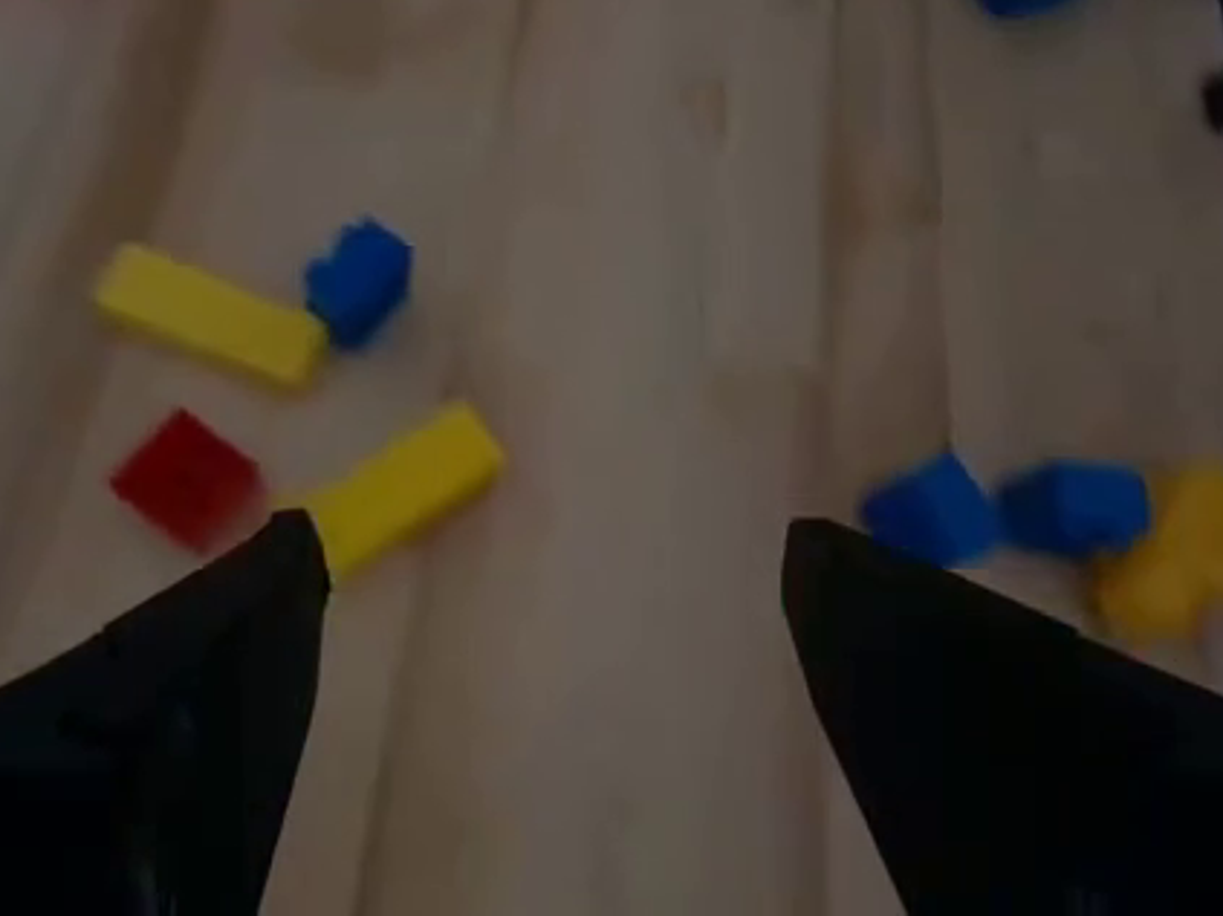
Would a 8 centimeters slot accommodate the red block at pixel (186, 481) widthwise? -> yes
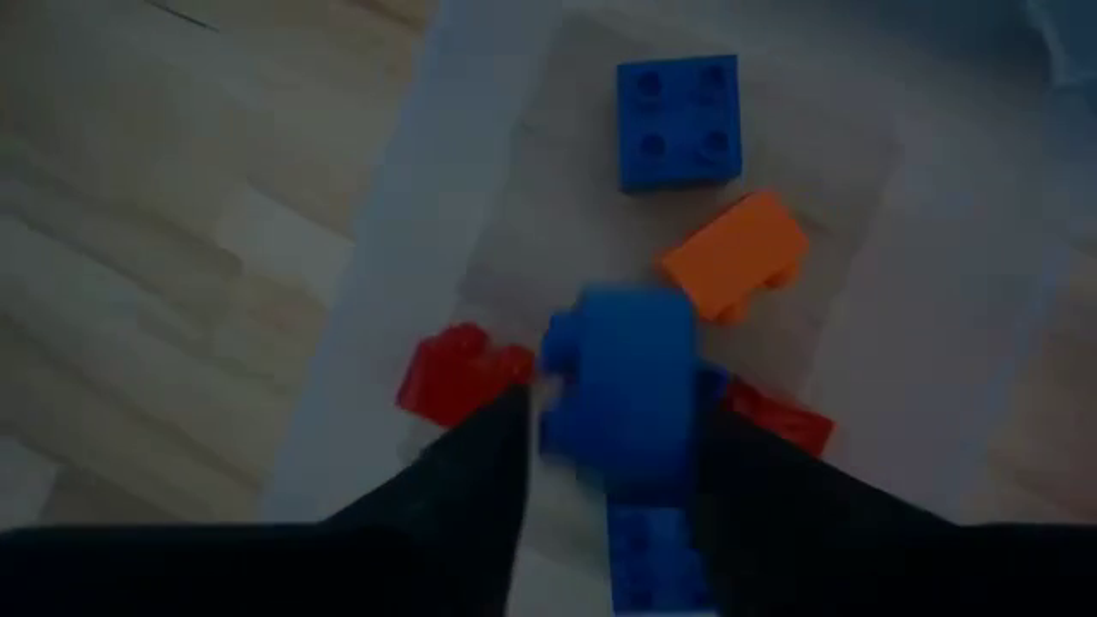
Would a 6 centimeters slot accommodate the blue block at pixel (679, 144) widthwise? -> yes
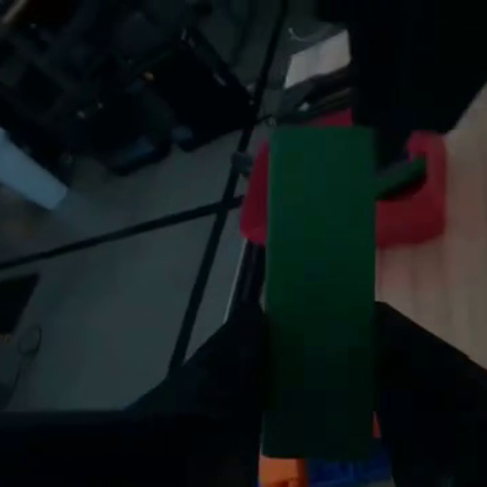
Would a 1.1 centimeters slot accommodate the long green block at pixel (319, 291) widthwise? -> no
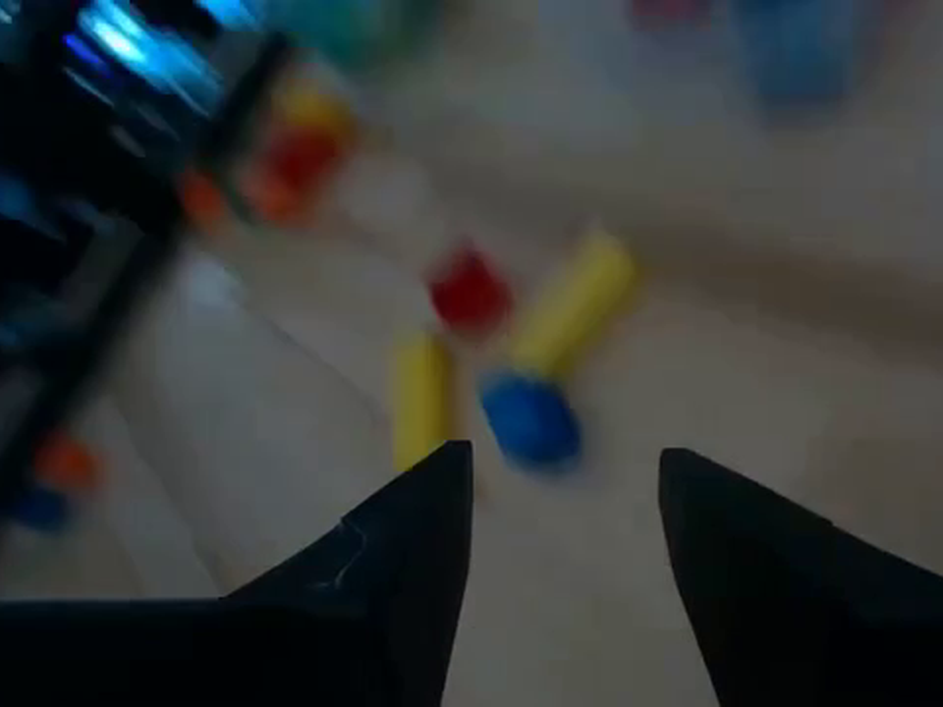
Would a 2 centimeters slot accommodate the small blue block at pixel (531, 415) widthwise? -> no
